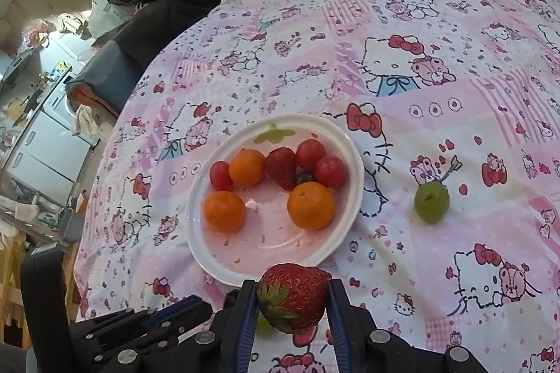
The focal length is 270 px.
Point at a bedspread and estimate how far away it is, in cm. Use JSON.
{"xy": [476, 105], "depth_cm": 20.3}
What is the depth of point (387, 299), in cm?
19.3
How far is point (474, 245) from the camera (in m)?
0.170
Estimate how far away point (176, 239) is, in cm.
30.1
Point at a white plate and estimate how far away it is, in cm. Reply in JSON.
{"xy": [353, 174], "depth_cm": 23.6}
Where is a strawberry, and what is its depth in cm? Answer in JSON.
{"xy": [294, 301], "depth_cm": 10.3}
